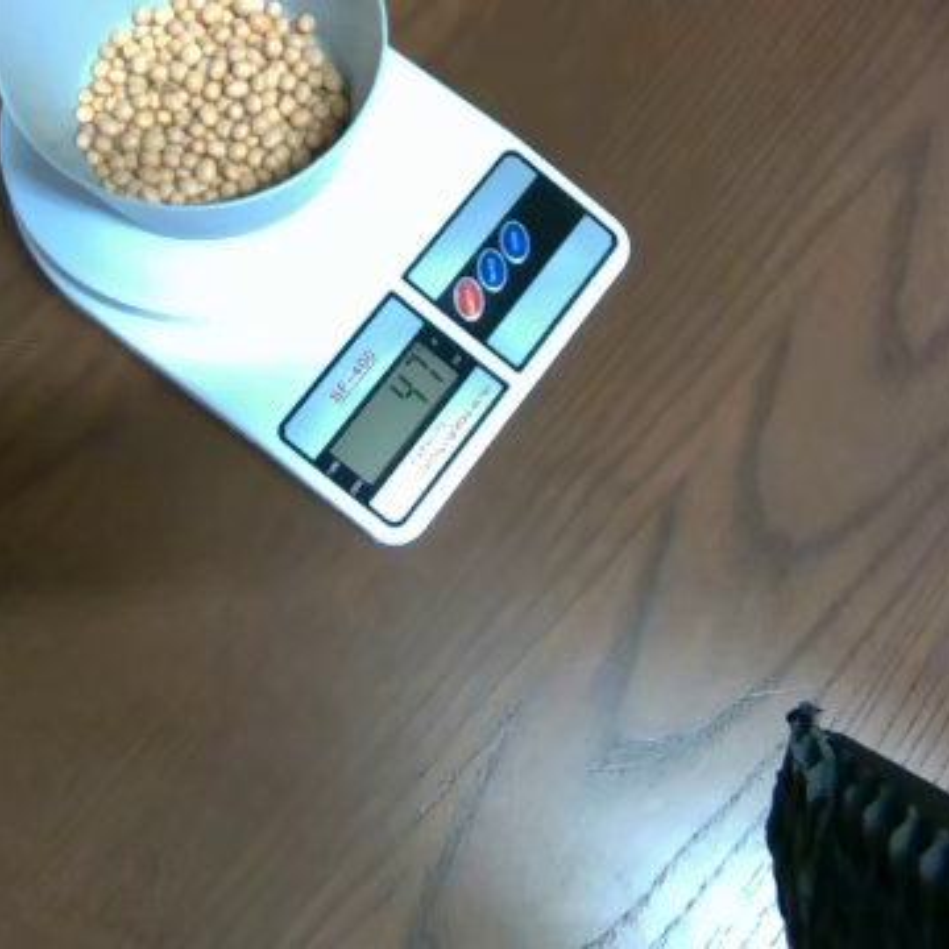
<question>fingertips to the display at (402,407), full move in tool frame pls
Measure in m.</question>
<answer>Go 0.008m right, 0.041m down and 0.215m forward.</answer>
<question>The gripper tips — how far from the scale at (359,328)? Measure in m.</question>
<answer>About 0.229m straight-line.</answer>
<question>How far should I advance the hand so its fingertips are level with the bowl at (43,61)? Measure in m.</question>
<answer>The bowl is 0.232m ahead.</answer>
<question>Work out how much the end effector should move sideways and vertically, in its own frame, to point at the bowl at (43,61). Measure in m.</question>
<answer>Move the gripper 0.108m left and 0.071m up.</answer>
